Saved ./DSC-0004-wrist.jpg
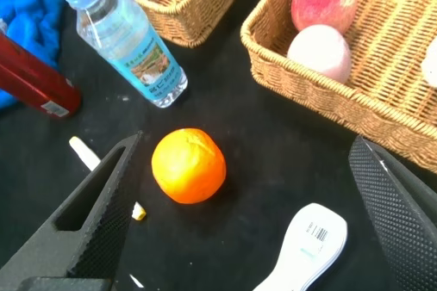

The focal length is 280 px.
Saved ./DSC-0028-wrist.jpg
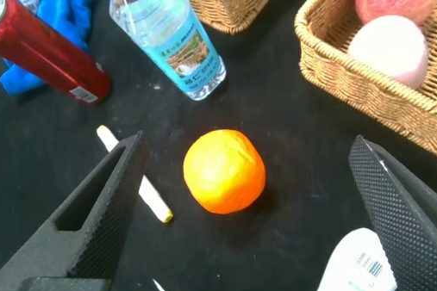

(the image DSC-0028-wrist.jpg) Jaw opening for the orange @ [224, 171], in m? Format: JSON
{"result_m": 0.068}
